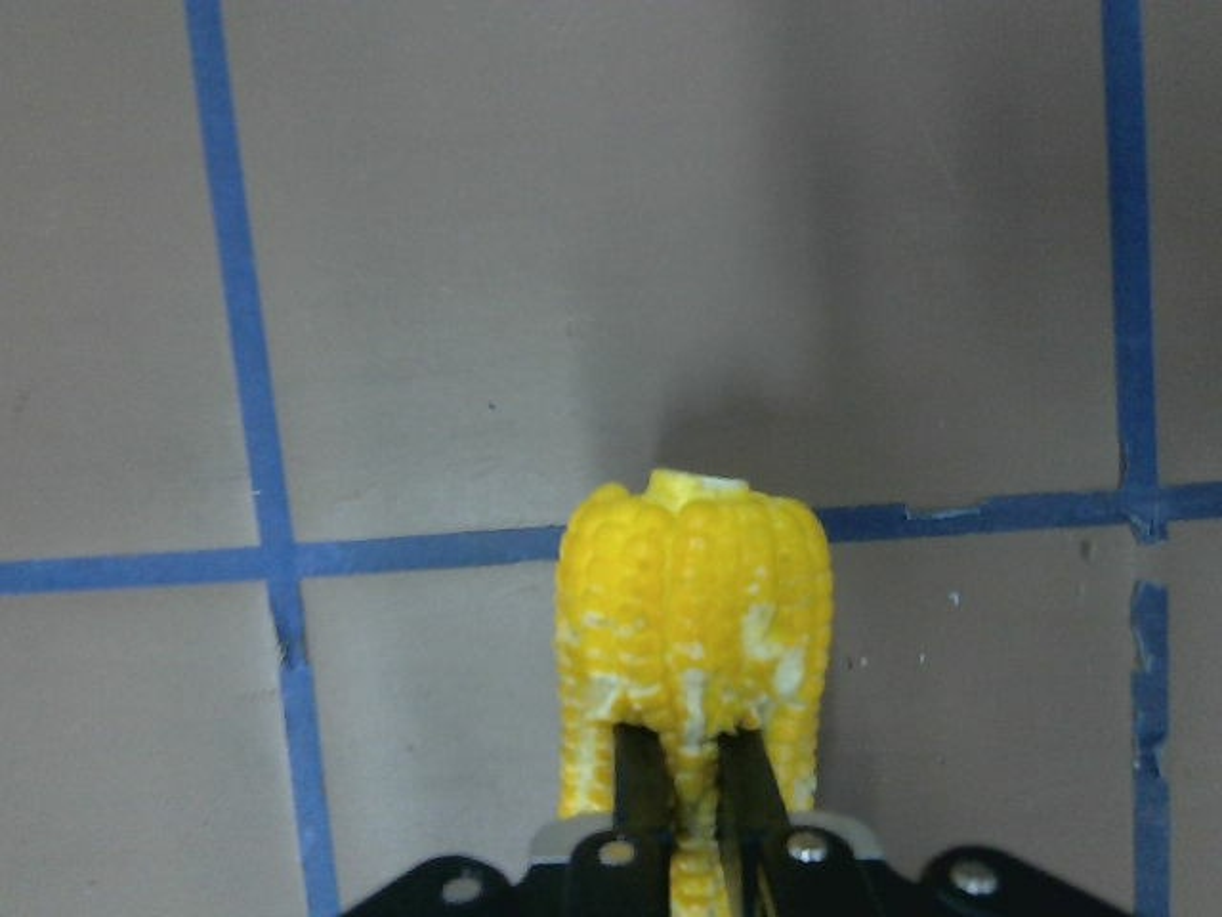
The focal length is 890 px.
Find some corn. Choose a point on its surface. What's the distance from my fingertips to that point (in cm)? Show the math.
Where the fingertips would meet: pixel (684, 779), depth: about 16.0 cm
Corn: pixel (694, 583), depth: about 14.8 cm
Forward = object depth - fingertip depth = 14.8 - 16.0 = -1.2 cm
Right of the fingertips: about 0.1 cm
Down from the fingertips: about -3.7 cm
Total distance = sqrt(forward^2 + right^2 + down^2) = sqrt((-1.2)^2 + 0.1^2 + (-3.7)^2) = 3.9 cm
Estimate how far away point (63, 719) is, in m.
0.261
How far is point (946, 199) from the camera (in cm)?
23.1
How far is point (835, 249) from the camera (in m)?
0.234
